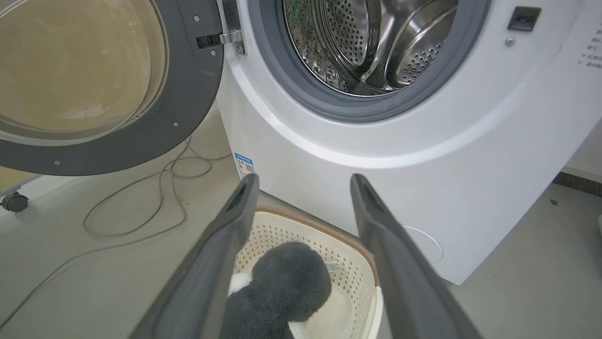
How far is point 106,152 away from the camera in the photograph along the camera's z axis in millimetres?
406

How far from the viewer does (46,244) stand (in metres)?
0.60

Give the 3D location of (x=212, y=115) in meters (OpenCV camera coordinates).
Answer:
(-0.451, -0.268, 1.170)

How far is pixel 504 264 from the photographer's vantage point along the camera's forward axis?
1.667ft

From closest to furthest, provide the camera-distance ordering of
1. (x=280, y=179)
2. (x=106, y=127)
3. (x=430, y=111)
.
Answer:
(x=430, y=111)
(x=106, y=127)
(x=280, y=179)

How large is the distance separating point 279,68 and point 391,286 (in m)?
0.42

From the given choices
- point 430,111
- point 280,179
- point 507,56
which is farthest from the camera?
point 280,179

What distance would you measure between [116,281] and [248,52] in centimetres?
59.1

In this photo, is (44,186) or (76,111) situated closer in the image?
(76,111)

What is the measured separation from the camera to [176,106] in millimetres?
419

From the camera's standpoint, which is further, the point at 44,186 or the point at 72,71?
the point at 44,186

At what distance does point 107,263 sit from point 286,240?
464 millimetres

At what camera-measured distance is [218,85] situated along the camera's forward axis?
44.2 centimetres

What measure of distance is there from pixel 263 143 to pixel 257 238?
0.21m

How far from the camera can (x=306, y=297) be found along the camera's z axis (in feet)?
1.25

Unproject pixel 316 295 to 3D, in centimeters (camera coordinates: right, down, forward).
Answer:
(2.5, 21.6, 38.9)

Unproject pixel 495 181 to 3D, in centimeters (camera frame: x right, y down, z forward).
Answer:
(25.7, 1.8, 30.1)

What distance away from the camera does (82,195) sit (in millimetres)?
753

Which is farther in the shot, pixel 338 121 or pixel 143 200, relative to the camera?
pixel 143 200

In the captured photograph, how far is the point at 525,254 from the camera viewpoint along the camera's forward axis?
1.708ft

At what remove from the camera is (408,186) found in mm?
382

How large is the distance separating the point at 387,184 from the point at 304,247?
0.614 feet

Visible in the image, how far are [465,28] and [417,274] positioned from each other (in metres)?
0.30
